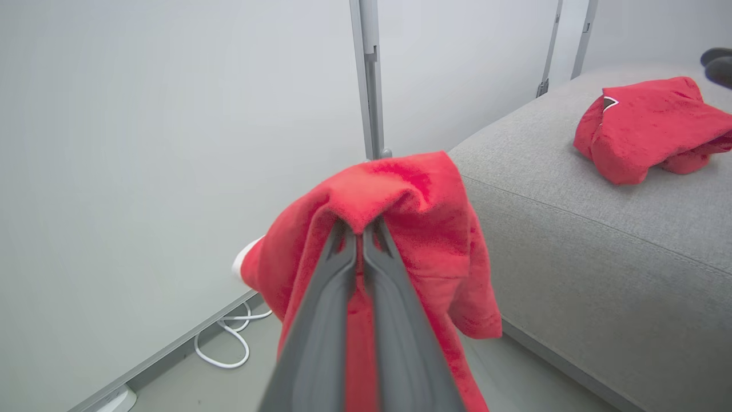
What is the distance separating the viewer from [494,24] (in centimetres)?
89.7

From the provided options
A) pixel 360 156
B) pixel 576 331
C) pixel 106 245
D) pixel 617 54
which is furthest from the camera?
pixel 617 54

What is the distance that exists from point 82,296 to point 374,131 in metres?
0.647

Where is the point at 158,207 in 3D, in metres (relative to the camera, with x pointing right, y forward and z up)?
(-0.335, 0.440, -0.017)

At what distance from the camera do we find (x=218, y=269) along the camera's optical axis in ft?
1.804

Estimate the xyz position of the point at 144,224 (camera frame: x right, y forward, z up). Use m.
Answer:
(-0.355, 0.434, -0.044)

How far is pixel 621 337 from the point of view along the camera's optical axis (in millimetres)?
316

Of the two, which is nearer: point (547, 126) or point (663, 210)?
point (663, 210)

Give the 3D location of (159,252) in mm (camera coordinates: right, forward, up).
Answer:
(-352, 464, -95)

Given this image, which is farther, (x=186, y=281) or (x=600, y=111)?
(x=186, y=281)

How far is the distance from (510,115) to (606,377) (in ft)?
1.639

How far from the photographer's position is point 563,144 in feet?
1.400

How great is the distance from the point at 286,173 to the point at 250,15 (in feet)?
0.927

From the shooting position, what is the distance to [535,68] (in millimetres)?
1231

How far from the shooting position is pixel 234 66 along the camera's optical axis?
447 millimetres

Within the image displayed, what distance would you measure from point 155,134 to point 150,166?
0.050 meters

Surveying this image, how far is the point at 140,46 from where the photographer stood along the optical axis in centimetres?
35.9

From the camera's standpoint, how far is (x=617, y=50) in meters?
1.095

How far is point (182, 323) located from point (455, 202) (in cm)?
63.3

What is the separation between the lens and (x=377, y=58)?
0.640m

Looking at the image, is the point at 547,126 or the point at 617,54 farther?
the point at 617,54

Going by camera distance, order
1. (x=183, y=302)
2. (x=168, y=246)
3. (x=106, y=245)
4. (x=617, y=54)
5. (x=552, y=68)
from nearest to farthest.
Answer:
(x=106, y=245), (x=168, y=246), (x=183, y=302), (x=617, y=54), (x=552, y=68)

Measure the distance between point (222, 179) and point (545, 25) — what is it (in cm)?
139.2
